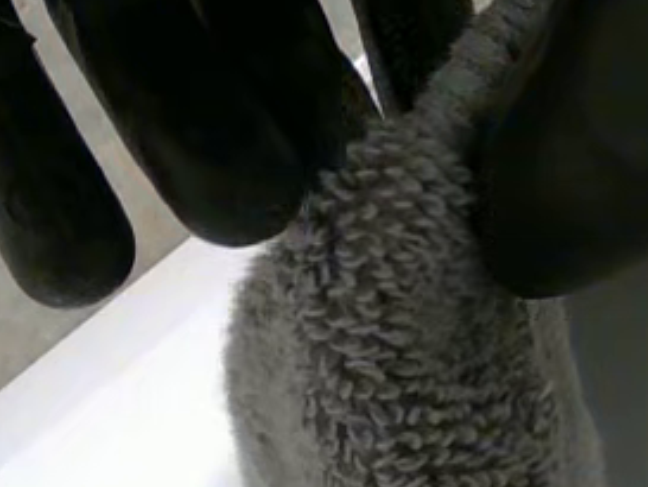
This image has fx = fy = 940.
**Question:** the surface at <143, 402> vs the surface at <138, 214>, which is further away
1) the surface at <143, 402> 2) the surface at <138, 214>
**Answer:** 2)

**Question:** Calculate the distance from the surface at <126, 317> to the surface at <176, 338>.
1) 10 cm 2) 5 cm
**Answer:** 1)

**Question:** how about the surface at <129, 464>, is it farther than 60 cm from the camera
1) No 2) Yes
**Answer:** 1)

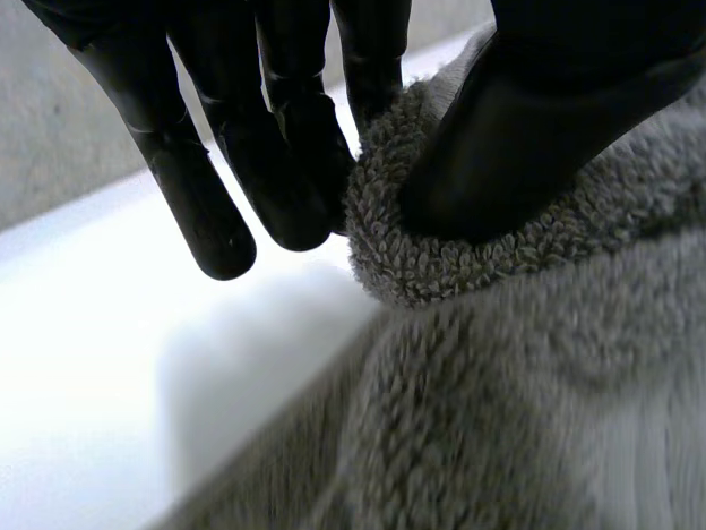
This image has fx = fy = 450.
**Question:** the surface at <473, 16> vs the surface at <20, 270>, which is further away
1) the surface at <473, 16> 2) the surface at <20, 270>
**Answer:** 1)

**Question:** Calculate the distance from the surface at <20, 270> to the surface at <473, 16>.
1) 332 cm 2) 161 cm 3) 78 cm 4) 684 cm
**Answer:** 3)

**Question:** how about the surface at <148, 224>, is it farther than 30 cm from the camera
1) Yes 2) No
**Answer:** 1)

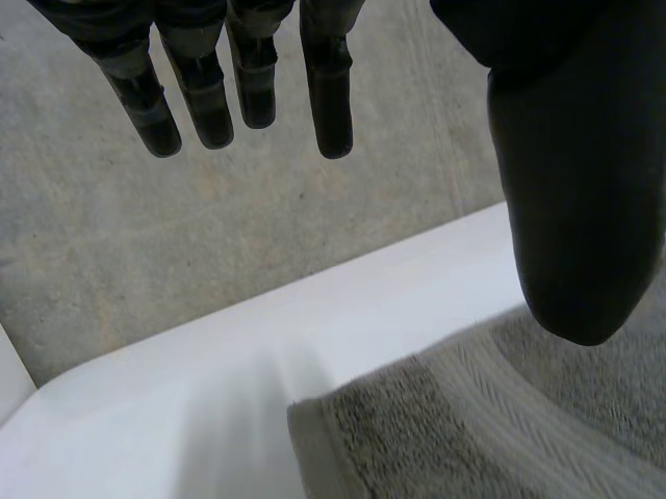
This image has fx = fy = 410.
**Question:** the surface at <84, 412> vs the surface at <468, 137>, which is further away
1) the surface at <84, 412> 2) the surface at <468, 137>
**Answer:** 2)

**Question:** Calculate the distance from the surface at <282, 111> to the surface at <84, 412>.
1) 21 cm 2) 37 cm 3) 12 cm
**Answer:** 2)

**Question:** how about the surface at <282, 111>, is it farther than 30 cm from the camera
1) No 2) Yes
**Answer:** 2)

